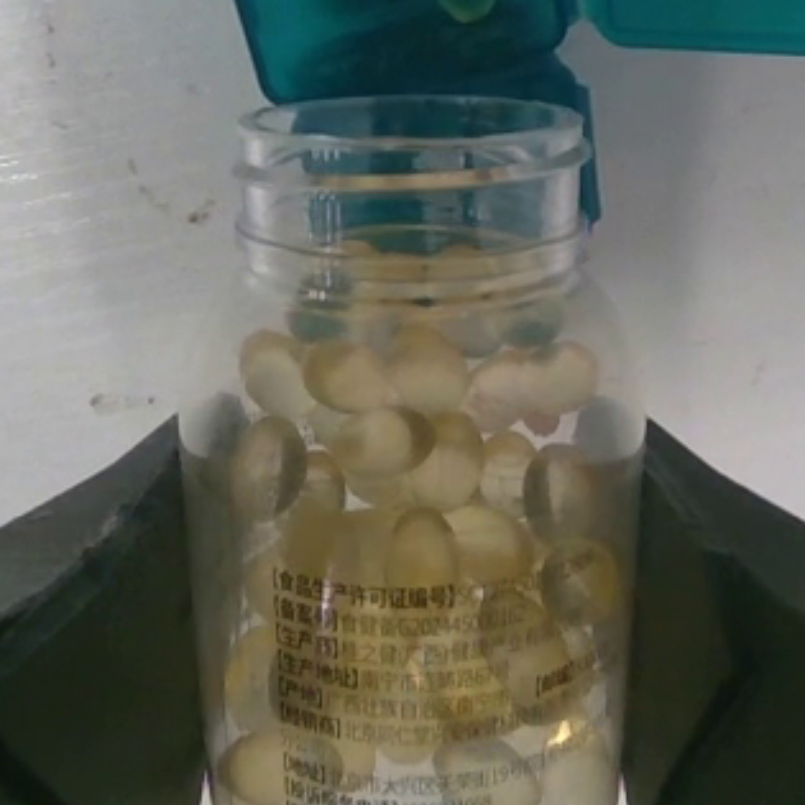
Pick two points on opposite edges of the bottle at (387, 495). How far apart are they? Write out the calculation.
Real size ≈ 4.8 cm
Edge pixels: (185, 495), (637, 495)
Size in pixels = 637 - 185 = 452 px
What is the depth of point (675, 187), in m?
0.160
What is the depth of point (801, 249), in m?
0.169
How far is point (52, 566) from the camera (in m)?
0.081
